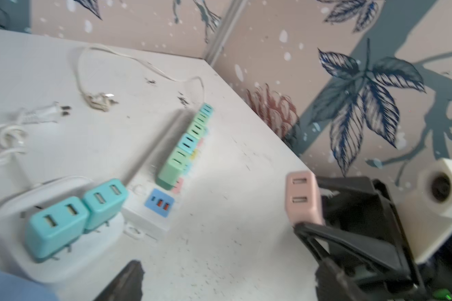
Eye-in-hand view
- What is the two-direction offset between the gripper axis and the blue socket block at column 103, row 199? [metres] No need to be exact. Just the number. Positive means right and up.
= (-0.12, -0.07)
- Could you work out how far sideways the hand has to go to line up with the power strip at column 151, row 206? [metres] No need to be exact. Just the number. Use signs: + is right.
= -0.10
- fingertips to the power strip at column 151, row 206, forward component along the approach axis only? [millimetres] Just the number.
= 178
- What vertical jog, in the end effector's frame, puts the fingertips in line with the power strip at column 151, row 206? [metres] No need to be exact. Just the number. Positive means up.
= -0.13
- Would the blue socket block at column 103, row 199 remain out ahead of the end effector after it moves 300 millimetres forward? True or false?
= false
